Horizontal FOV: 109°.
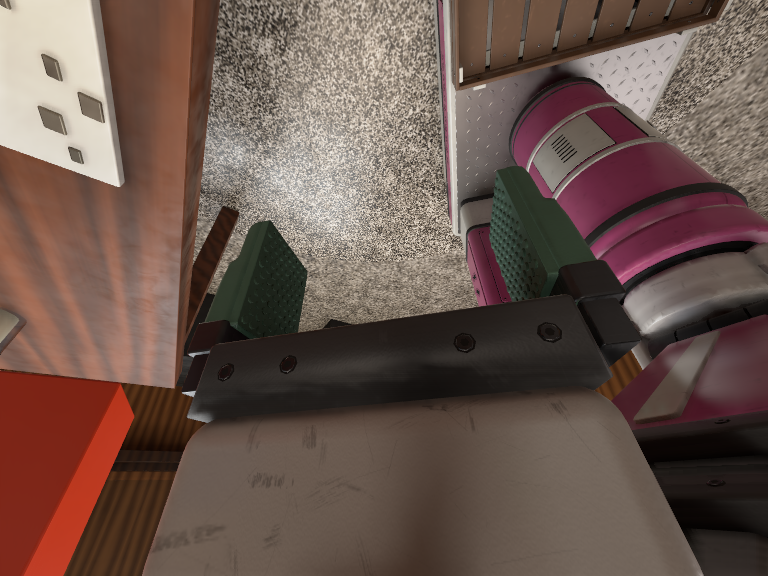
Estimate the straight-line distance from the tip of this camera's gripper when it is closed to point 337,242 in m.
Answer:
1.342

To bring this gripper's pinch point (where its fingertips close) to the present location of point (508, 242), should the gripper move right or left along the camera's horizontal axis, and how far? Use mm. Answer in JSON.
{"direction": "right", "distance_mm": 46}

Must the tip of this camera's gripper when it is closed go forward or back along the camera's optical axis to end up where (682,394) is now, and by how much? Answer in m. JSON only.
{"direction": "forward", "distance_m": 0.042}

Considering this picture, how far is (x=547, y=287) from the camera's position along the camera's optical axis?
0.262ft

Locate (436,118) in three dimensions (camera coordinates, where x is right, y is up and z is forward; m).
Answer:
(0.183, 0.590, 0.963)

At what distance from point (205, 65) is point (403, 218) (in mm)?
1103

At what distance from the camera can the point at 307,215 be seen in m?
1.287

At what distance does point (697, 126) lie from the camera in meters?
1.007

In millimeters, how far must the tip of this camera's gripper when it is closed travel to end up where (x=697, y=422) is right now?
172

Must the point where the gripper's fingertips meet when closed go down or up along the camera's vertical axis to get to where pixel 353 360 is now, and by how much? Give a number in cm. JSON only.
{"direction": "down", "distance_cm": 4.4}

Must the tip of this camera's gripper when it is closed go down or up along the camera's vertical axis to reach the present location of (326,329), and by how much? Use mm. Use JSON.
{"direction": "down", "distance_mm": 38}

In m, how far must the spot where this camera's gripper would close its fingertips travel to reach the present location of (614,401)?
0.243

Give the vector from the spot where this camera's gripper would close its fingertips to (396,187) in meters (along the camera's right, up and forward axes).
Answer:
(0.053, 0.401, 1.051)

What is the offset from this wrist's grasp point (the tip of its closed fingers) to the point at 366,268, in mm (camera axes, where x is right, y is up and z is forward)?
(-102, 86, 1477)

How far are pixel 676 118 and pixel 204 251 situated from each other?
1.800m

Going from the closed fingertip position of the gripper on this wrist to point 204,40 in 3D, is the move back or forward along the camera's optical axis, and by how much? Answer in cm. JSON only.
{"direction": "forward", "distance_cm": 10.2}

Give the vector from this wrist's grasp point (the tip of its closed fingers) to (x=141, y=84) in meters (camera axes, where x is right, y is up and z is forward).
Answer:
(-0.204, 0.144, 0.104)

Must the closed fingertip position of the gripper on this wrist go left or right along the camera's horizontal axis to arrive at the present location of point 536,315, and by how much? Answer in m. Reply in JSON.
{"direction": "right", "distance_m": 0.033}

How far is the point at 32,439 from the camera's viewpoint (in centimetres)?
19.1

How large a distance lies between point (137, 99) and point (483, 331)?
34.4cm
